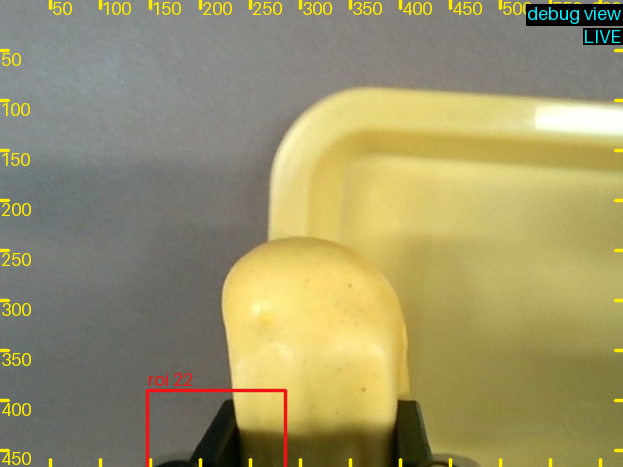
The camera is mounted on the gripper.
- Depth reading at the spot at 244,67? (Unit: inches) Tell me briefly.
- Roughly 8.8 inches from the viewpoint.
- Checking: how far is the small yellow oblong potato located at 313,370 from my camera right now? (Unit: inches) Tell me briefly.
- It's about 5.4 inches away.
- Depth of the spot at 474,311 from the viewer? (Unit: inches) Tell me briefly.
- That's 8.7 inches.
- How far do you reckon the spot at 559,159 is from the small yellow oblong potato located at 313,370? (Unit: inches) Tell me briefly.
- Estimated: 5.3 inches.
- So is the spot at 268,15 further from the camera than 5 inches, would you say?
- yes
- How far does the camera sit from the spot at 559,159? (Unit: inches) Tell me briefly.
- I'd estimate 8.0 inches.
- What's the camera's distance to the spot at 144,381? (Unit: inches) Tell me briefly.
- Roughly 10.1 inches.
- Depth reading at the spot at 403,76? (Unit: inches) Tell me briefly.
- That's 8.4 inches.
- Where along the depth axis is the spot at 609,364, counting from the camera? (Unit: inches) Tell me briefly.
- It's 8.5 inches away.
